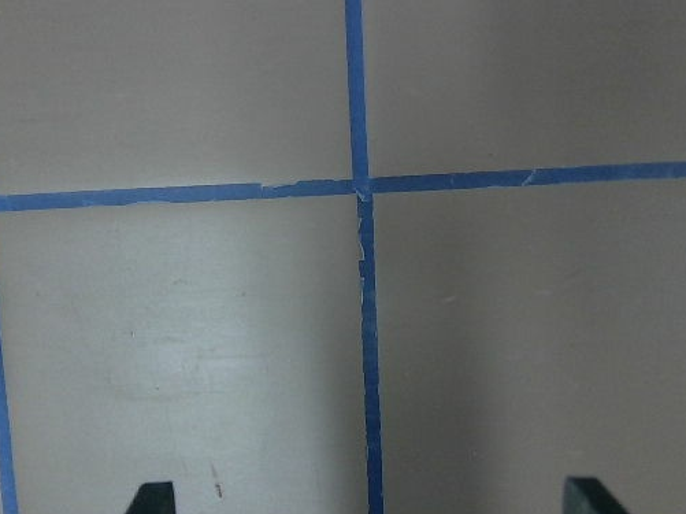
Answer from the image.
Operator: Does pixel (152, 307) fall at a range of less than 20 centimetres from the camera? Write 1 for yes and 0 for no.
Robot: 0
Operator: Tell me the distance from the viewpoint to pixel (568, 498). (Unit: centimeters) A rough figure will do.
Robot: 14
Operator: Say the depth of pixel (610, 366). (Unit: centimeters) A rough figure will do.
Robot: 42
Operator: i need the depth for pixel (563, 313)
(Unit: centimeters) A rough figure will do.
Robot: 41
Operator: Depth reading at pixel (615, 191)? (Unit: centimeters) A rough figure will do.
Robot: 41
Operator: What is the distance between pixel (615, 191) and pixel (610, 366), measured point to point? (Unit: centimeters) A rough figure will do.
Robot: 11
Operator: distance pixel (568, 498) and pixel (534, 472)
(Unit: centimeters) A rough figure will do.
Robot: 30
